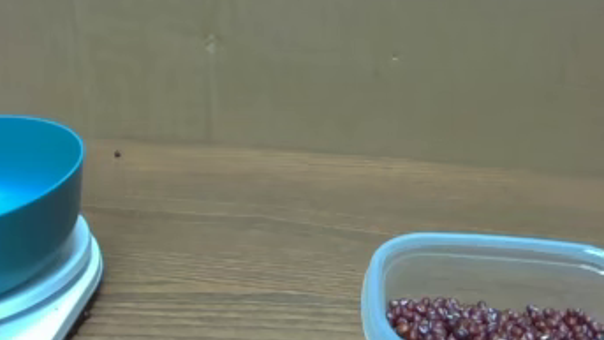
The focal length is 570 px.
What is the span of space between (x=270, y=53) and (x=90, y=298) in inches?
12.18

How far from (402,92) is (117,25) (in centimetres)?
30.6

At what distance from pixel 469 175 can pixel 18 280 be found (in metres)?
0.43

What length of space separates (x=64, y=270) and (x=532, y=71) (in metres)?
0.46

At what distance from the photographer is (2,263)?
0.31 m

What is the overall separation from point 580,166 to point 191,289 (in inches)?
16.98

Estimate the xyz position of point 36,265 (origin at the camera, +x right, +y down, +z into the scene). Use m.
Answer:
(-0.156, 0.056, 0.334)

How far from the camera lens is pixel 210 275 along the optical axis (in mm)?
425

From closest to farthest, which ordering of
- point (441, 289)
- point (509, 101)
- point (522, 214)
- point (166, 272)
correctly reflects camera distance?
point (441, 289)
point (166, 272)
point (522, 214)
point (509, 101)

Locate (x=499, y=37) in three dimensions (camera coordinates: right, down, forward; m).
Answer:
(0.193, -0.129, 0.558)

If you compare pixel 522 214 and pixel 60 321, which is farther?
pixel 522 214

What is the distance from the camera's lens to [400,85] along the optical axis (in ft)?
1.94

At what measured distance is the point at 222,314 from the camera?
1.266 feet

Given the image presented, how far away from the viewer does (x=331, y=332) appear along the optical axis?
37.3 centimetres

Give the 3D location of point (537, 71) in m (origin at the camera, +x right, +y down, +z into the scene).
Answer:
(0.234, -0.098, 0.567)

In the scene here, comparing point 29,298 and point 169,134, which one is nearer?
point 29,298

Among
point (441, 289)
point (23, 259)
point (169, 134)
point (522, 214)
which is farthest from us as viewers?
point (169, 134)

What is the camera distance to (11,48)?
2.053ft

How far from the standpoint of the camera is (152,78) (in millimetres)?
620

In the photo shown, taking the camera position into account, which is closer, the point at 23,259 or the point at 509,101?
the point at 23,259

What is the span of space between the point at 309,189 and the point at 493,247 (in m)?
0.24

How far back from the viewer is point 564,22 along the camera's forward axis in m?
0.54

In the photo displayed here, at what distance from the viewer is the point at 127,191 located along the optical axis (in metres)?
0.54
